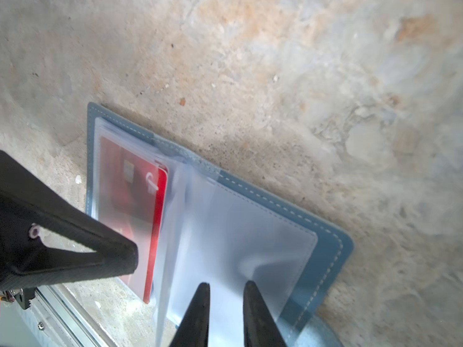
| shift to point the jaws at the open wallet near (335, 254) | right 1.8 inches, then up 0.9 inches |
| Image-frame vertical shift to point the fingers at the red card near (160, 215) | up |
| required lateral move for the red card near (160, 215) | left |
| jaw tips to the red card near (160, 215) forward along the gripper's axis | 1.6 inches |
